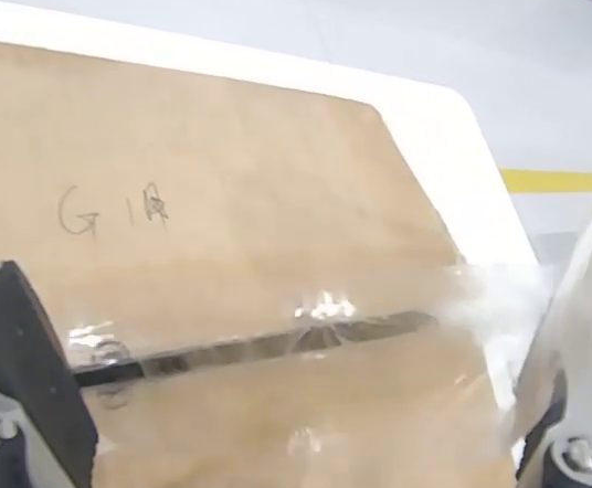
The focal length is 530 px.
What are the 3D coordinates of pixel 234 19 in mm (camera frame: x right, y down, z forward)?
(-171, -633, 1516)

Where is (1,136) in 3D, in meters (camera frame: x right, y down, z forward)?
(-0.089, -0.033, 0.159)

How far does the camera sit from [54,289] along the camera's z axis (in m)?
0.141

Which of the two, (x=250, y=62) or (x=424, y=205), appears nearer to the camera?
(x=424, y=205)

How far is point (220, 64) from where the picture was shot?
45.9 cm

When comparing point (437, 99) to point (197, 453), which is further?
point (437, 99)

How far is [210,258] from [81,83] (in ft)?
0.259

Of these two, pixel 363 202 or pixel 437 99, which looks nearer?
pixel 363 202

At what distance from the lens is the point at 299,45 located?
5.290 ft

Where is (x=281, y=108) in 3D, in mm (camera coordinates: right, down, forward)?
(-6, -58, 232)

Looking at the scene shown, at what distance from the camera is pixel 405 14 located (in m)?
2.043

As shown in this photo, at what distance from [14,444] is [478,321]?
0.597 feet

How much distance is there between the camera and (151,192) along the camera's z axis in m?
0.175

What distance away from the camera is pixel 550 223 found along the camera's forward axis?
1.970 meters

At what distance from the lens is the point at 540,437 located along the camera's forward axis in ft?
0.289

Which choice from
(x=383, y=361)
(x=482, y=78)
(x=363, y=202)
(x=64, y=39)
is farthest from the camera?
(x=482, y=78)

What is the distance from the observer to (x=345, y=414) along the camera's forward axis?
17.4 cm

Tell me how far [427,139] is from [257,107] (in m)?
0.395

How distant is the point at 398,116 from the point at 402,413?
1.422 feet

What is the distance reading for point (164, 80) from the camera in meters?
0.207

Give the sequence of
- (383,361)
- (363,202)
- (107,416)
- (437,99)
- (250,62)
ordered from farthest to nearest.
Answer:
1. (437,99)
2. (250,62)
3. (363,202)
4. (383,361)
5. (107,416)

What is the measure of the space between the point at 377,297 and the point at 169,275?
7.5cm

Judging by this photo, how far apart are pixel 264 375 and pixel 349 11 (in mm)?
1886
